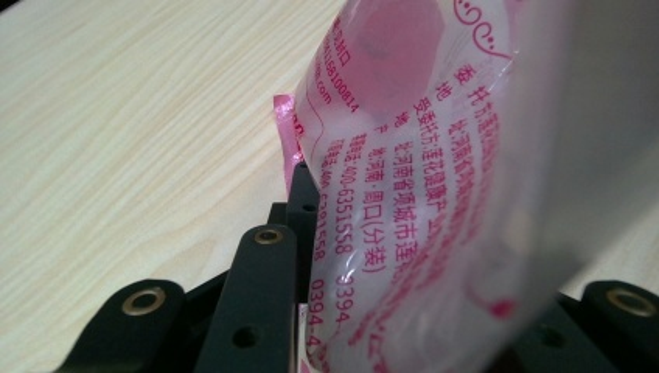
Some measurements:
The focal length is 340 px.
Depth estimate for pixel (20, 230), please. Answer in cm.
17.6
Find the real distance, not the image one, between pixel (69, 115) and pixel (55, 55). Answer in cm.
8.2
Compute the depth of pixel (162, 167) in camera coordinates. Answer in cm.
17.9
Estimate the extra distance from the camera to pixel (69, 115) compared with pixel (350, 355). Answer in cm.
14.8
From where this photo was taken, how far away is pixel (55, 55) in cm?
25.8
